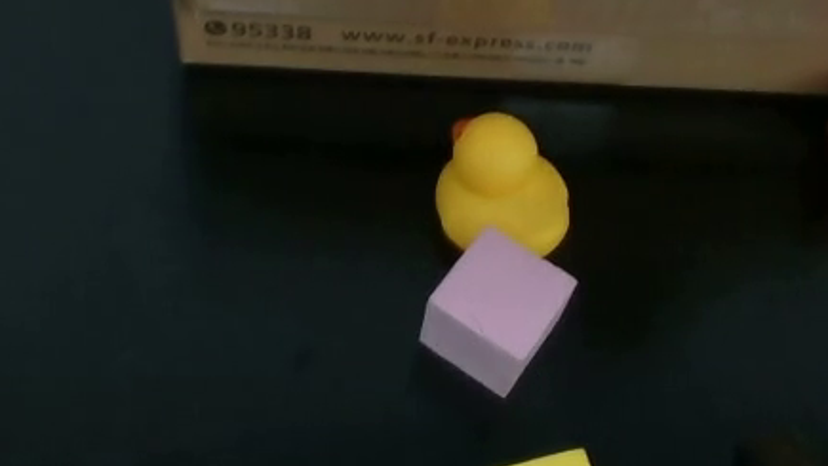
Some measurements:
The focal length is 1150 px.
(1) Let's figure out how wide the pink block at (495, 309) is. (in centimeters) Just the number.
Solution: 3.8
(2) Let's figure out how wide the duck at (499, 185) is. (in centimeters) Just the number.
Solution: 4.7
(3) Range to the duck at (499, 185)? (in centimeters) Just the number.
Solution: 40.6
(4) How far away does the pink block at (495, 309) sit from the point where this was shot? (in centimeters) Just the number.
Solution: 37.8
